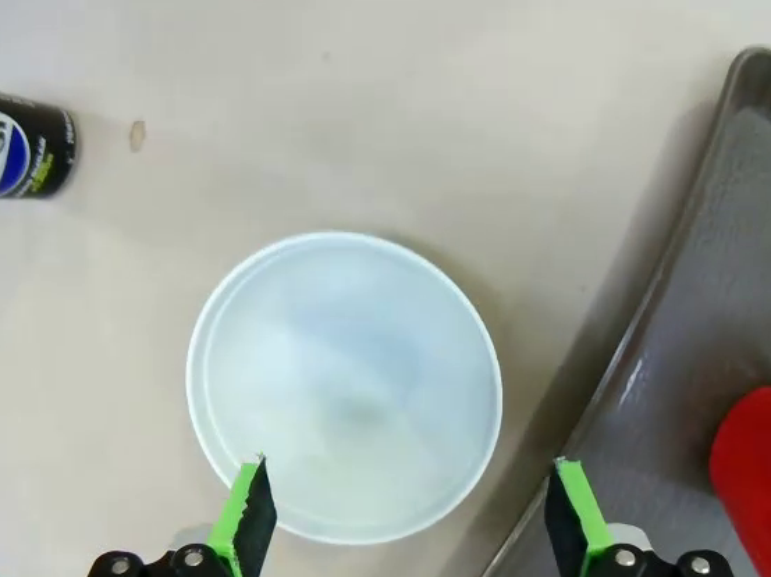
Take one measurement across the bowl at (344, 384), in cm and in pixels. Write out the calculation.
Physical size ≈ 11.0 cm
Opposite edges: (215, 288), (473, 484)
Apparent size = √((473 - 215)² + (484 - 288)²) = 324 px
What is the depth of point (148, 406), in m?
0.23
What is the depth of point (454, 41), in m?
0.19
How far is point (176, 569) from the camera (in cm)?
8.8
